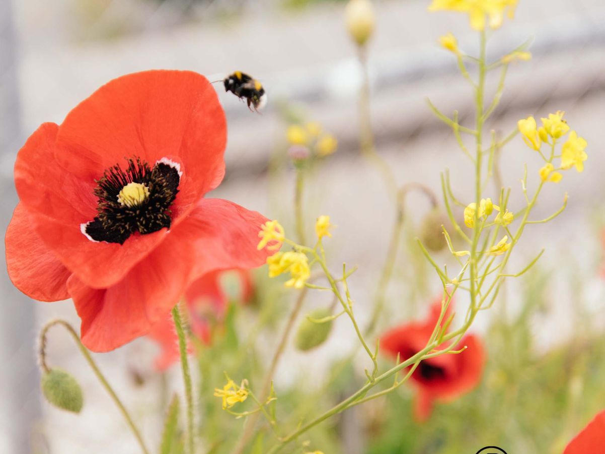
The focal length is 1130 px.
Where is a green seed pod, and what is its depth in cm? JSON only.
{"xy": [314, 329], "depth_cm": 43.2}
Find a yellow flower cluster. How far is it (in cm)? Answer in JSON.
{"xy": [550, 137], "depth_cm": 33.9}
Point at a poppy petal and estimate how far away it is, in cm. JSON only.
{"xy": [167, 273], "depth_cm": 33.5}
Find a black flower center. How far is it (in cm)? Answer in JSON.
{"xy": [134, 200], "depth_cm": 37.2}
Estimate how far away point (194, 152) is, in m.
0.357
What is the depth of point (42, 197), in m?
0.347
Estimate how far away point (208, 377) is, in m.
0.532
